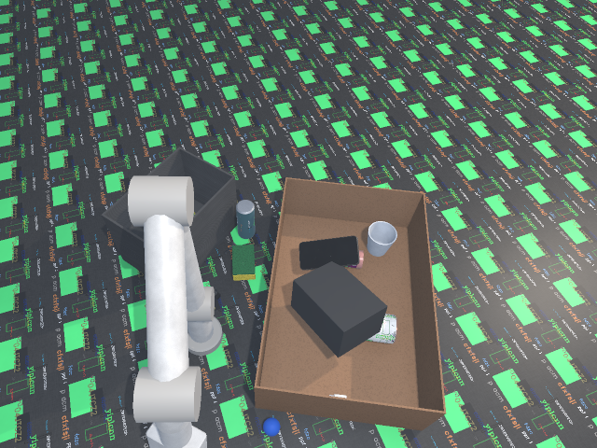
<question>What's the length of the vector from the box seen at [338, 307] to the ball seen at [271, 427]?</question>
<answer>~1.0 ft</answer>
<question>What's the length of the vector from the sponge seen at [243, 262] to the can seen at [245, 218]?</question>
<answer>~0.4 ft</answer>
<question>What's the length of the vector from pixel [291, 229] to pixel [168, 276]?</question>
<answer>~2.5 ft</answer>
